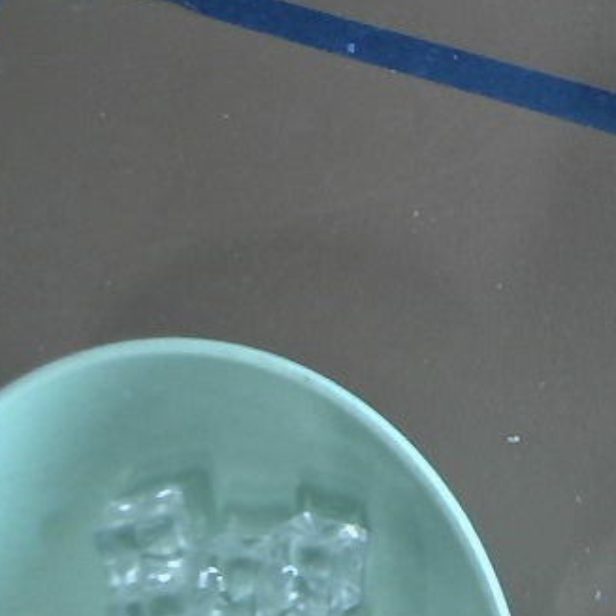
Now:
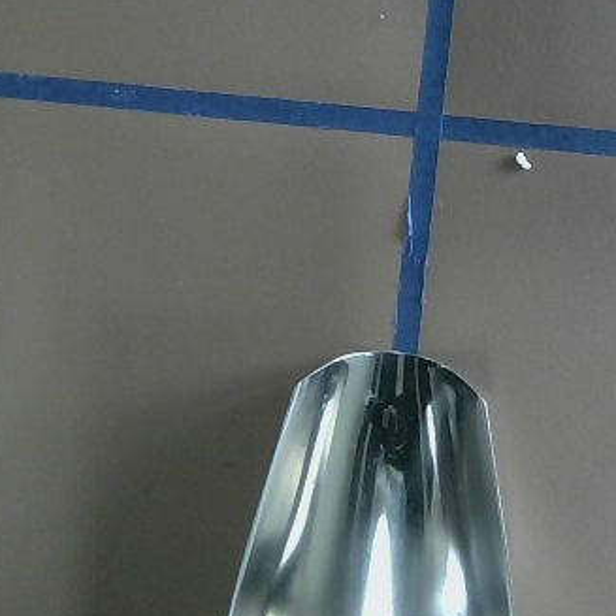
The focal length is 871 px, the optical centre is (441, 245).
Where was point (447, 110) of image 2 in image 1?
out of view
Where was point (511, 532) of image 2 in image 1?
out of view
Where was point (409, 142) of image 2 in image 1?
out of view
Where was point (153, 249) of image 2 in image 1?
out of view
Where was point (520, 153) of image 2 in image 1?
out of view
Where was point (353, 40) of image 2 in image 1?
out of view
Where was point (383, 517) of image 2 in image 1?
out of view
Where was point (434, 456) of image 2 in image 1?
out of view
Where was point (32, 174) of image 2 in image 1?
out of view
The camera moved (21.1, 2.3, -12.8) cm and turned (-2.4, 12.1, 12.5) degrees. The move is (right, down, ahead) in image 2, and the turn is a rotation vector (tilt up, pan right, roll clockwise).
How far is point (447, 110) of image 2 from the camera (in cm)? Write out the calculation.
Match in image 1: out of view, so can't triangulate
Estimated depth ≈ 34.2 cm
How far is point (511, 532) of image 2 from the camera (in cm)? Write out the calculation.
Match in image 1: out of view, so can't triangulate
Estimated depth ≈ 33.3 cm
